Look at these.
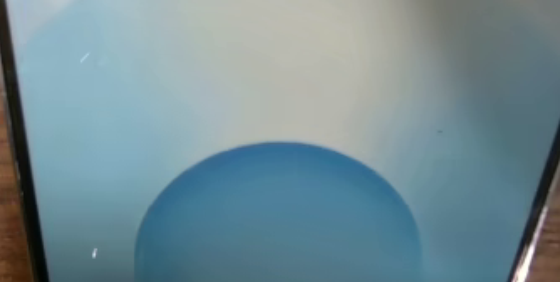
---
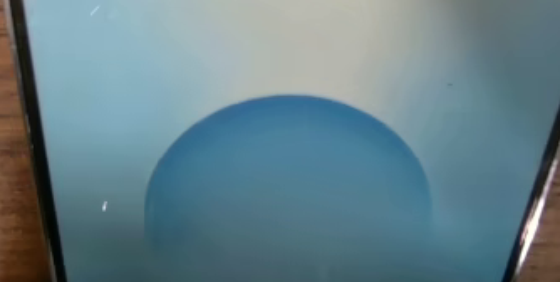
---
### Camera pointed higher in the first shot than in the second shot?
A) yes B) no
A) yes

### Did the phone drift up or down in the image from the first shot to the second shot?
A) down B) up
B) up

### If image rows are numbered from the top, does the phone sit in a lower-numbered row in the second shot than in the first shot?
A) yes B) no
A) yes

